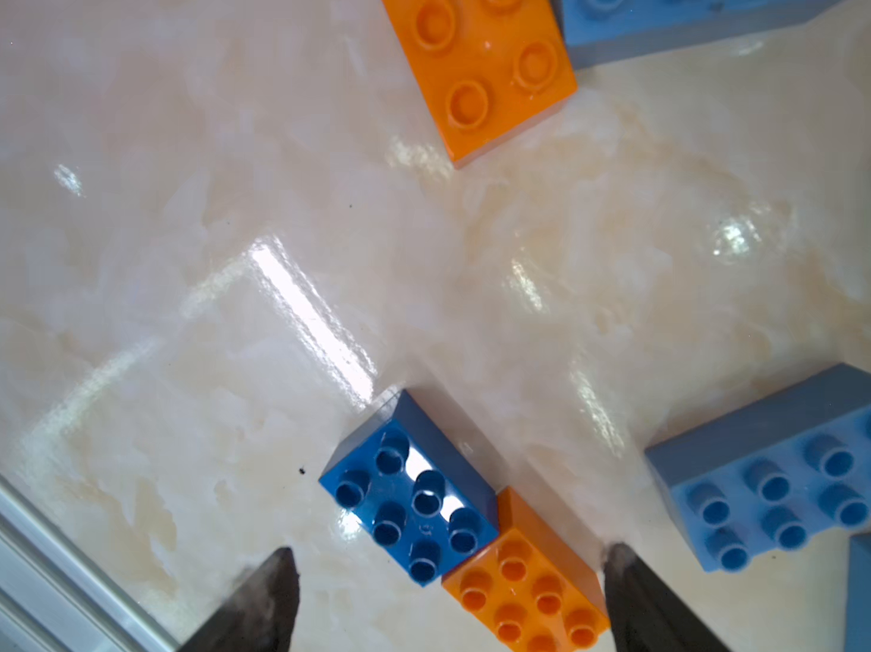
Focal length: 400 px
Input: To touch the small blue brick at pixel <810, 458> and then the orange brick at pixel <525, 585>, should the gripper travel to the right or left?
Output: left
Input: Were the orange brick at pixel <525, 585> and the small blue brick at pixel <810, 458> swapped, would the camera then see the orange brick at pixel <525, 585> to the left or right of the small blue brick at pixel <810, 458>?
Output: right
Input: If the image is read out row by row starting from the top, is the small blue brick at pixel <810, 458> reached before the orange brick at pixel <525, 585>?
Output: yes
